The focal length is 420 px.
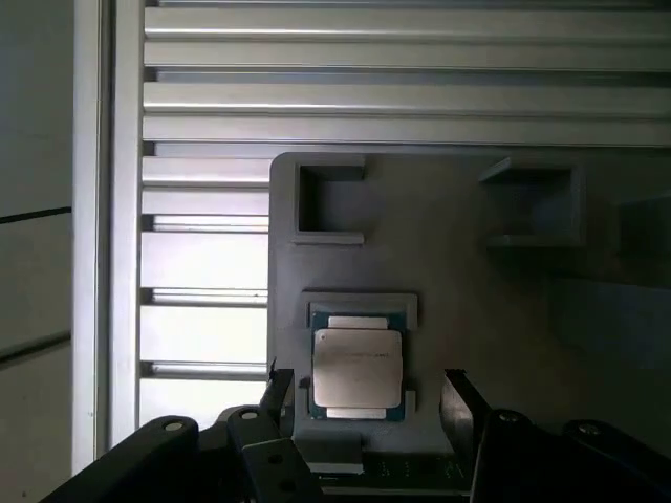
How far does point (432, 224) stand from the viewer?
8.35 inches

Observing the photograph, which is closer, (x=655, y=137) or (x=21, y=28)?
(x=655, y=137)

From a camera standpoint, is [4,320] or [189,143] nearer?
[189,143]

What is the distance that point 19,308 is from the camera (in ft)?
3.524

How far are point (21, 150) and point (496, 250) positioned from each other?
4.171 feet

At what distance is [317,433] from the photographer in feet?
0.700

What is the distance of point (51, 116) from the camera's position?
1061 millimetres

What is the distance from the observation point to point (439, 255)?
212mm

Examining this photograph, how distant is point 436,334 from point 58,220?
1161 mm

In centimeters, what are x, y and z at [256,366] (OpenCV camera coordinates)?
(-4.3, 5.9, 22.3)

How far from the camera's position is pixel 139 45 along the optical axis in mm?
220

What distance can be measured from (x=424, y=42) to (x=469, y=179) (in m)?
0.078

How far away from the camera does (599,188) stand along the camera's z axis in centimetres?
21.3

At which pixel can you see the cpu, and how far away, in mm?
(356, 367), 198 mm

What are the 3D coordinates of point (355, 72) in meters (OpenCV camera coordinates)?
(0.010, -0.098, 0.221)

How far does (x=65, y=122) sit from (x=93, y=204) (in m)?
1.066

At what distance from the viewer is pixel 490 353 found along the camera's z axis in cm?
21.3
